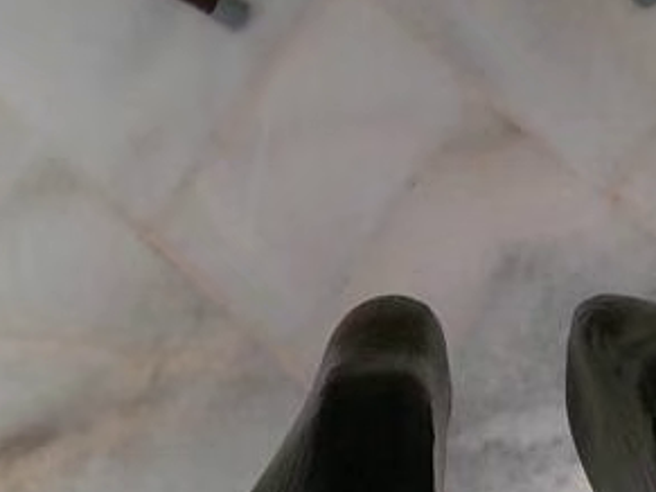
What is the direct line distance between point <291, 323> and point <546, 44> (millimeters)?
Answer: 299 mm
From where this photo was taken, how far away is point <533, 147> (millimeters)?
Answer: 701 mm
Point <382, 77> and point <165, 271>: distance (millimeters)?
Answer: 230 mm
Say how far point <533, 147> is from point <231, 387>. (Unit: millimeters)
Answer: 297 mm
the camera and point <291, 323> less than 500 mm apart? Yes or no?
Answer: No
